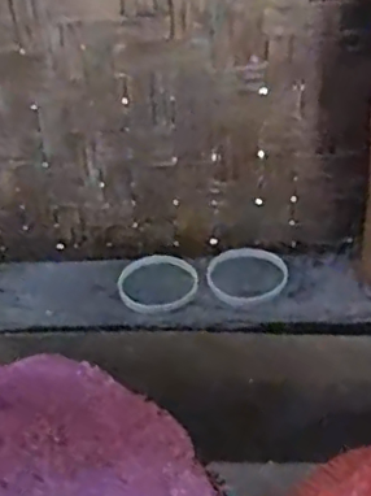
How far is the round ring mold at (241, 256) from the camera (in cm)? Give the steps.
Edge pixels: (205, 277), (288, 277)
Real size ≈ 9.4 cm
Apparent size = 288 - 205 = 83 px
Focal length ≈ 730 px
Distance from the camera = focal length × real size / apparent size = 730 × 9.4 / 83 = 82.7 cm
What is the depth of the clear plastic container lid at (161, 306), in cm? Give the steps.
Edge pixels: (116, 284), (198, 284)
Real size ≈ 9.3 cm
Apparent size = 198 - 116 = 82 px
Distance from the camera = focal length × real size / apparent size = 730 × 9.3 / 82 = 82.8 cm
